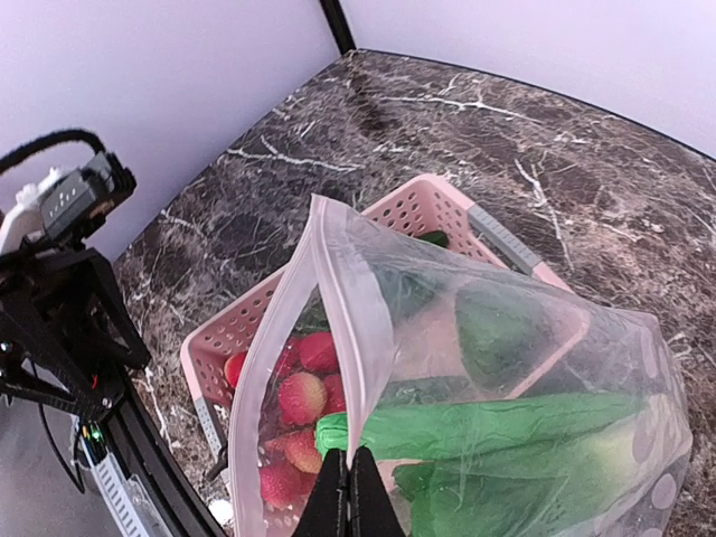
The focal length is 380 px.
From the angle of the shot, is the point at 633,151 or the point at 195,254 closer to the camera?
the point at 633,151

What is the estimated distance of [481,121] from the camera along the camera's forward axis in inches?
19.32

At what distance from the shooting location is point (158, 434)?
1.247 ft

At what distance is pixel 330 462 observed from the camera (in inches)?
3.25

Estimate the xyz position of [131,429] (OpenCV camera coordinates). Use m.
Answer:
(-0.268, 0.199, 0.396)

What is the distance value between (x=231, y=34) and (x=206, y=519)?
74.4cm

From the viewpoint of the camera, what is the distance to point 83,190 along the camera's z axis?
0.487ft

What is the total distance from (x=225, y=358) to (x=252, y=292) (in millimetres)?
89

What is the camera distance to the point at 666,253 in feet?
1.016

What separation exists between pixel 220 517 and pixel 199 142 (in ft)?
2.014

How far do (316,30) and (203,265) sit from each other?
0.561m

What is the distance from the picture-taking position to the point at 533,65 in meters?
0.500

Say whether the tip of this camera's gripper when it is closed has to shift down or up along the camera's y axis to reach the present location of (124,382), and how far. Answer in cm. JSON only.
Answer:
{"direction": "down", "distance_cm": 9.8}

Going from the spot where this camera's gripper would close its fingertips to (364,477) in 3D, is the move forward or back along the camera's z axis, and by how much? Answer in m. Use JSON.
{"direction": "back", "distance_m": 0.017}

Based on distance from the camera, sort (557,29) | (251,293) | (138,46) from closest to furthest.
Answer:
(251,293) < (557,29) < (138,46)

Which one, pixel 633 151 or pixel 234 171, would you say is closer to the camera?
pixel 633 151

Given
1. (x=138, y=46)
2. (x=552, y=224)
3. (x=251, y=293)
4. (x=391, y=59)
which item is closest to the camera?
(x=251, y=293)

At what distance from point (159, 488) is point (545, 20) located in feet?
2.577

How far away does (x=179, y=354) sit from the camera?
43.7 centimetres

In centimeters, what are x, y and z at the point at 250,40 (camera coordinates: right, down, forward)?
(-18.6, -43.4, 62.6)

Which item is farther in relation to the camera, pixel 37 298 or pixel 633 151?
pixel 633 151

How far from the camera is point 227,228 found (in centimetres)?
53.0

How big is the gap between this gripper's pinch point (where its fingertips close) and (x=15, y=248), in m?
0.208

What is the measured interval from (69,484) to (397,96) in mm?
769

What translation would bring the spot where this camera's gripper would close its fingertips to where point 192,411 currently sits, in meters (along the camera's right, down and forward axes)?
(-0.174, 0.108, 0.294)

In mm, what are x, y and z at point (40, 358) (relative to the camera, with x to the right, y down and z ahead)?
(-159, 46, 151)

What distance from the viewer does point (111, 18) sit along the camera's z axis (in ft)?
1.418
